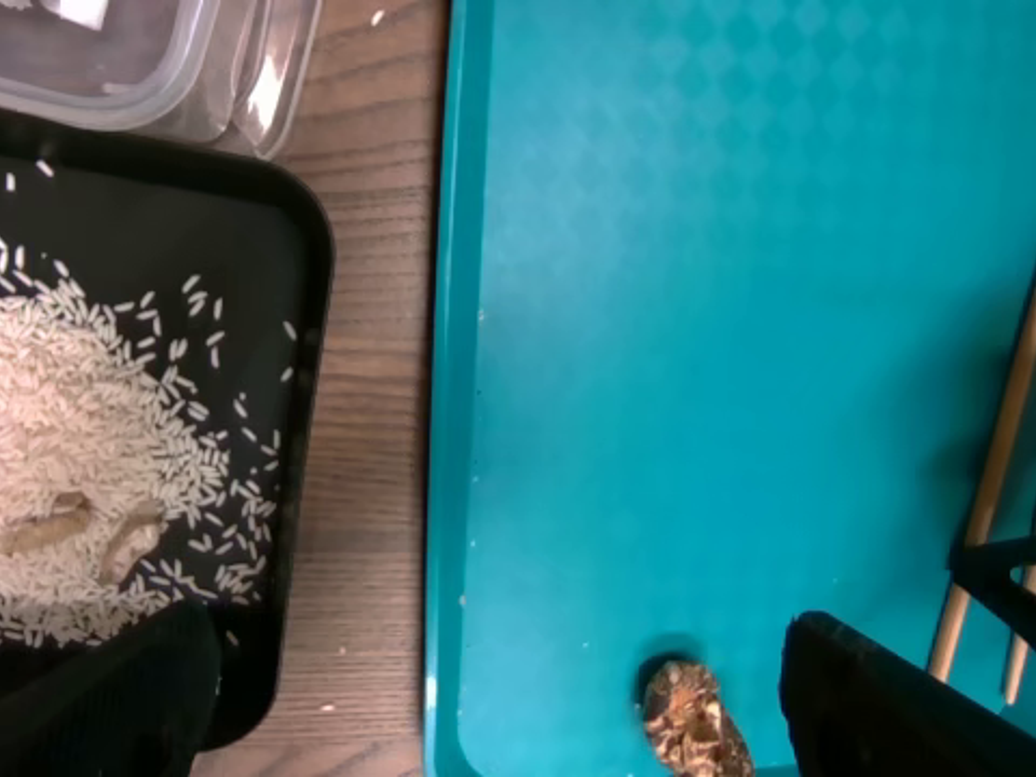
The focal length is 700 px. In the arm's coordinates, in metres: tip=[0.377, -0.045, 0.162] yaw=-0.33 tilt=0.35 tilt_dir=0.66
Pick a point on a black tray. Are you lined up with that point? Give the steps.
Black tray: pixel (152, 212)
Going straight down, the gripper lands at: (409, 409)
Offset right in the image ≈ -0.084 m
Offset up in the image ≈ 0.069 m
Image right, in the arm's axes = (cos(yaw), sin(yaw)) = (cos(-0.33), sin(-0.33)) = (0.946, -0.324)
Image up, in the arm's axes = (-sin(yaw), cos(yaw)) = (0.324, 0.946)
Move = offset right × image right + offset up × image up = -0.084 × (0.946, -0.324) + 0.069 × (0.324, 0.946) = (-0.057, 0.092) m
Target = tip + move = (0.377, -0.045) + (-0.057, 0.092) = (0.320, 0.047) m
Length of the move = √((-0.057)² + 0.092²) = 0.108 m
Lined up (within 0.02 m)? 0.108 ≥ 0.02, so no
